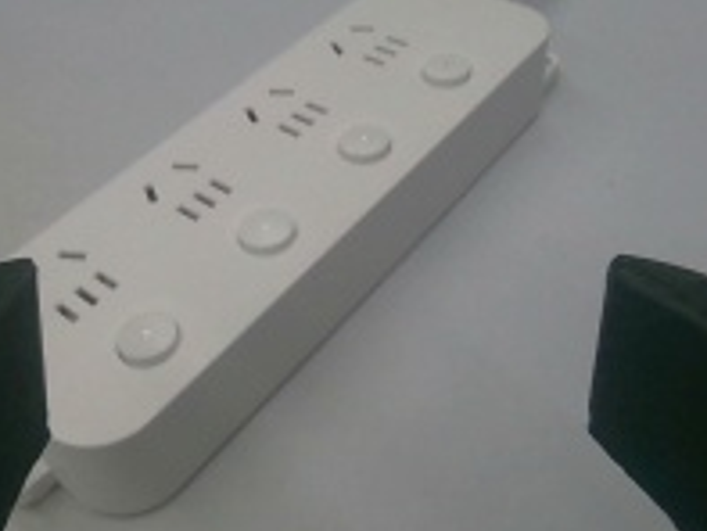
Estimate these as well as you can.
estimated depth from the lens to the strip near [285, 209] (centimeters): 20
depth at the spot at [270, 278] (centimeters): 19
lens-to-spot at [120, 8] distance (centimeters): 34
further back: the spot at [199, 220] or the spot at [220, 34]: spot at [220, 34]
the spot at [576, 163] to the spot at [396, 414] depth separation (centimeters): 6
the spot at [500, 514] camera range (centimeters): 18
